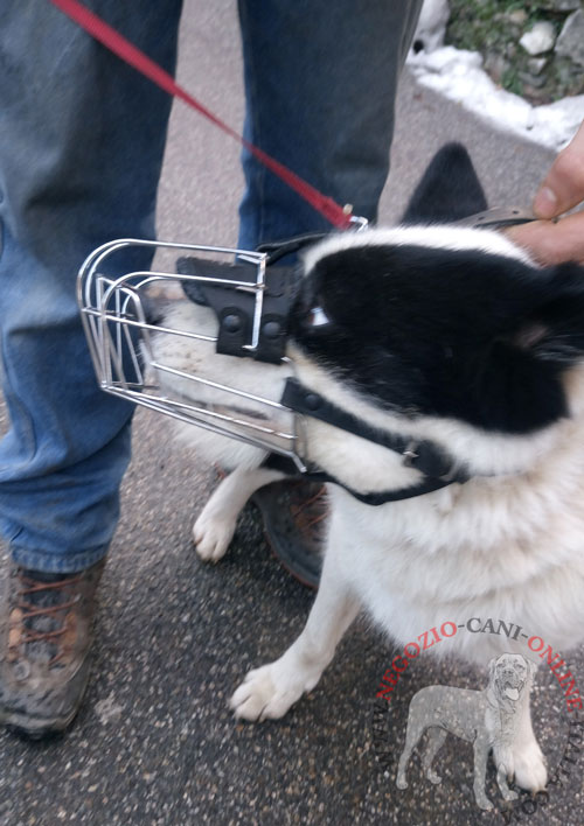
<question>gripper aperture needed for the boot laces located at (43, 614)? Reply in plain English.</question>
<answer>About 56 millimeters across.</answer>
